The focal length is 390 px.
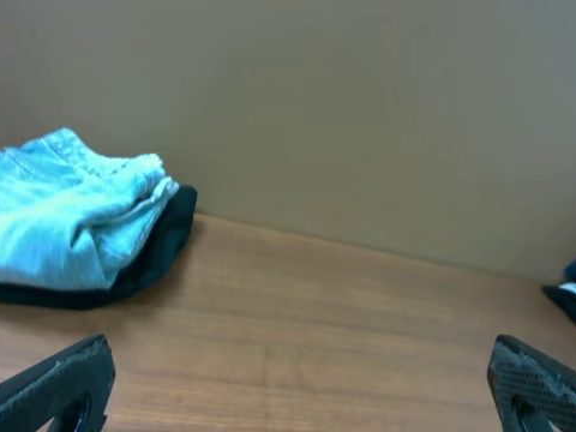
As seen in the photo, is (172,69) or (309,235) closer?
(172,69)

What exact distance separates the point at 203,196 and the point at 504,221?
0.541 metres

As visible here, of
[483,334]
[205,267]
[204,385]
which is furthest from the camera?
[483,334]

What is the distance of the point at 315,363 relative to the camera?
0.401 metres

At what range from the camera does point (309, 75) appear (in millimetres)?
550

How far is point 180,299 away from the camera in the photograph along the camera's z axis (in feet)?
1.423

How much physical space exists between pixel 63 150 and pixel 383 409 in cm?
48.4

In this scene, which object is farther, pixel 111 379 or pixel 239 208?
pixel 239 208

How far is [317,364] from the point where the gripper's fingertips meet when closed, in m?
0.328

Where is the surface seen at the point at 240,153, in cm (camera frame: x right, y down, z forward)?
(-7.2, -9.6, 59.6)

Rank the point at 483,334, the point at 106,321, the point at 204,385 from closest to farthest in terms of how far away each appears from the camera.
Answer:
the point at 204,385
the point at 106,321
the point at 483,334

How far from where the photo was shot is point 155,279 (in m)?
0.406

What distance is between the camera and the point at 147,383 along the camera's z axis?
1.071 ft

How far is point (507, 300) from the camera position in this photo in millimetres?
663

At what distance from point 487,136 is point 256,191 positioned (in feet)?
1.266

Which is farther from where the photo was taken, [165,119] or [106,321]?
[165,119]

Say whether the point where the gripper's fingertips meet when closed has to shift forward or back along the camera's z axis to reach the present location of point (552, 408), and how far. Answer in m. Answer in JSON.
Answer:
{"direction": "back", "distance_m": 0.025}

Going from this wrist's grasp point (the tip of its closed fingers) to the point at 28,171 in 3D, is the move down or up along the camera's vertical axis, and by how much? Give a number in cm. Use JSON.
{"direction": "up", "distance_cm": 8.5}

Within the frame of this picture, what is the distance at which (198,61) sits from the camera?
53.2 cm

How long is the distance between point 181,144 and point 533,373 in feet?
1.852

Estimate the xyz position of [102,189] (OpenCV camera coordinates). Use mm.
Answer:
(-194, -28, 415)

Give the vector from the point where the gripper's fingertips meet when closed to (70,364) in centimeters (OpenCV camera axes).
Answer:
(-4.7, -0.4, -1.5)

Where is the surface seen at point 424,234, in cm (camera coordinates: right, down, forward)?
(24.7, 3.4, 69.6)

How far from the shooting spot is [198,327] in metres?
0.403

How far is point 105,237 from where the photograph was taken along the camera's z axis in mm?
364

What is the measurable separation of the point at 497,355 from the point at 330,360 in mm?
342

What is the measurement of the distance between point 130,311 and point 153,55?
335 mm
